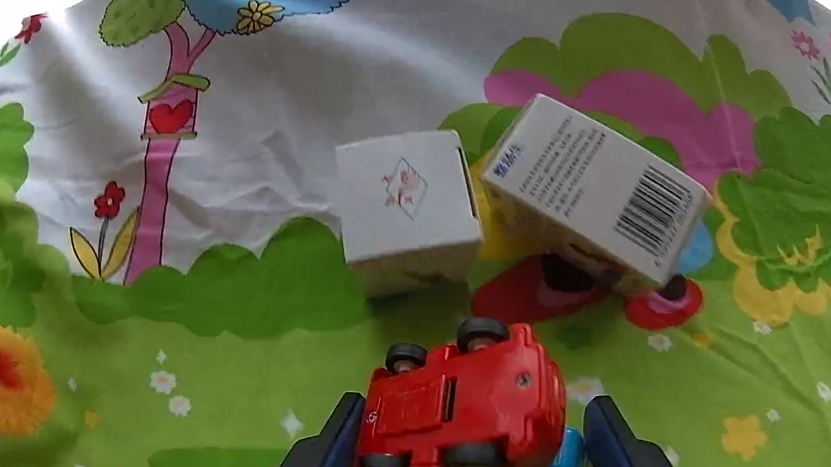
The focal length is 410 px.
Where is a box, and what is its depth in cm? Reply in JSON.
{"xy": [407, 206], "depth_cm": 11.6}
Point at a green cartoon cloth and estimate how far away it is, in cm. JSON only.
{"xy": [157, 311], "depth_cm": 13.1}
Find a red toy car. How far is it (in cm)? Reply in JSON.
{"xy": [473, 408], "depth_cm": 8.9}
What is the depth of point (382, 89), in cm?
15.8
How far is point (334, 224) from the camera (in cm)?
15.6
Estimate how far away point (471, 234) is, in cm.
11.5
